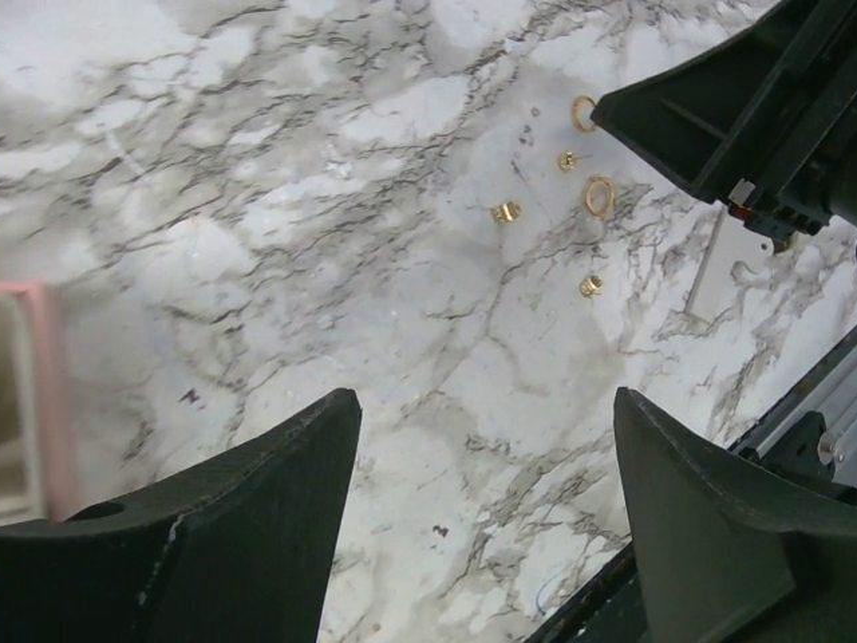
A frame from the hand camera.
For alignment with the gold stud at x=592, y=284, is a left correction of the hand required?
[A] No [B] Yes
A

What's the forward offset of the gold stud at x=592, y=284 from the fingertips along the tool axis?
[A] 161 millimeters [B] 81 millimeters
A

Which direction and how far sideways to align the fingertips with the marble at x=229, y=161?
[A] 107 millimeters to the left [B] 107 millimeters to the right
A

